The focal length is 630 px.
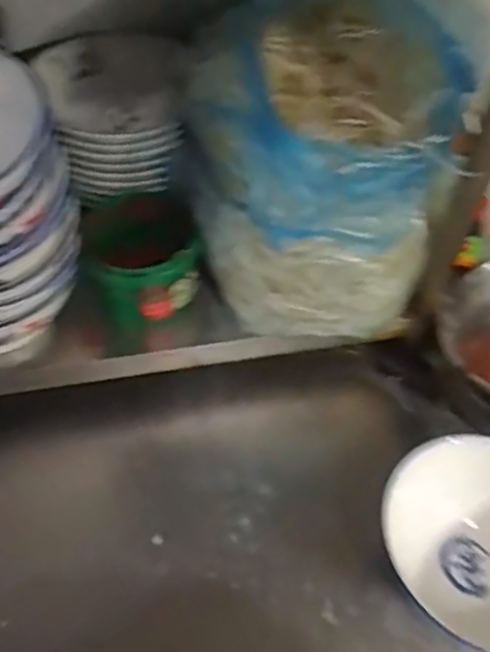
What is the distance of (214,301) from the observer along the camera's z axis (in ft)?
2.568

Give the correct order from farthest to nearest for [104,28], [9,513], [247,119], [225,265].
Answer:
1. [104,28]
2. [9,513]
3. [225,265]
4. [247,119]

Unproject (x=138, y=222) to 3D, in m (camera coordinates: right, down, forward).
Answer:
(-0.138, -0.134, 0.807)

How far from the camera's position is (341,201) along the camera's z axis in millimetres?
612

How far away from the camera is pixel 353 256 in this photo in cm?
66.4

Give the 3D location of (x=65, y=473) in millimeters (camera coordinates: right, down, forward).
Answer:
(-222, 182, 786)

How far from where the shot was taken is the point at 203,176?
71.1cm

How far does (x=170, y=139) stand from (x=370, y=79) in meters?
0.244

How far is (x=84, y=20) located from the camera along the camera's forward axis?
2.768 ft

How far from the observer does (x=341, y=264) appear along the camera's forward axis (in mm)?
670

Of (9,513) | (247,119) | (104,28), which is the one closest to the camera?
(247,119)

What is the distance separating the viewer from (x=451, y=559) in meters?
0.668

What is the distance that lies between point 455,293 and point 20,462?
1.879ft

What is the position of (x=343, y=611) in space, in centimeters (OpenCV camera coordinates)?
(10.0, 29.1, 65.1)

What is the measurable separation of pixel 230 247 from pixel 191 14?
10.35 inches

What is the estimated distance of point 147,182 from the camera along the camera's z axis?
0.774 m

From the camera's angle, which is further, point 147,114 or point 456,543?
point 147,114

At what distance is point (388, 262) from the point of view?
67.4 cm

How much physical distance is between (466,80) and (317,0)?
20.3cm

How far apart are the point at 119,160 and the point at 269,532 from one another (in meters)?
0.462

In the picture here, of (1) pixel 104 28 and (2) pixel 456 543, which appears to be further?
(1) pixel 104 28

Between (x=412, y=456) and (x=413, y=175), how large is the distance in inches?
11.14

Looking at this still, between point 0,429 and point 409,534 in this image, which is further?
point 0,429
